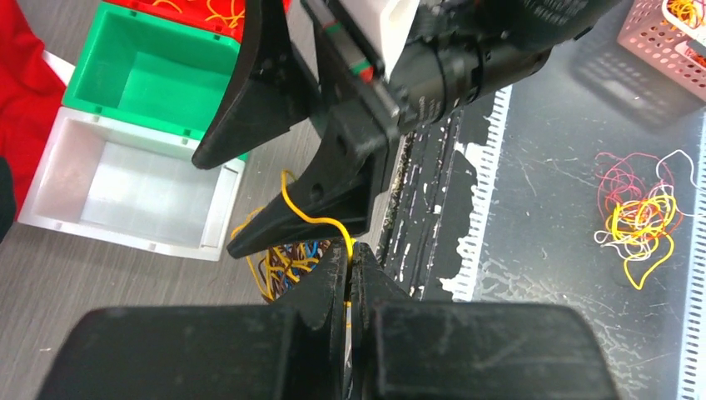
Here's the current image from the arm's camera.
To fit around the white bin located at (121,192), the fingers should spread 120 mm.
